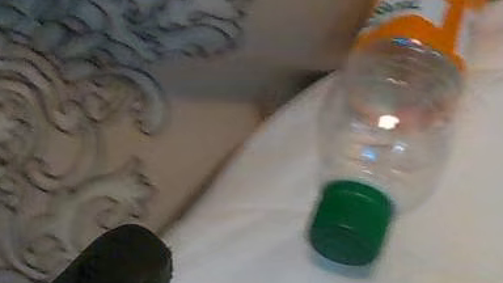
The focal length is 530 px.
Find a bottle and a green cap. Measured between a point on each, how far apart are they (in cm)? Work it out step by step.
Bottle: pixel (389, 105), depth ≈ 20.0 cm
Green cap: pixel (354, 212), depth ≈ 18.1 cm
Offset in the image plane ≈ 4.4 cm
Depth offset = 20.0 − 18.1 = 1.9 cm
Distance = √(offset in the image plane² + depth offset²) = √(4.4² + 1.9²) = 4.8 cm
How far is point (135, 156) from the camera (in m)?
0.225
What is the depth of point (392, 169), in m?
0.196
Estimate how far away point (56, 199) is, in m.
0.199
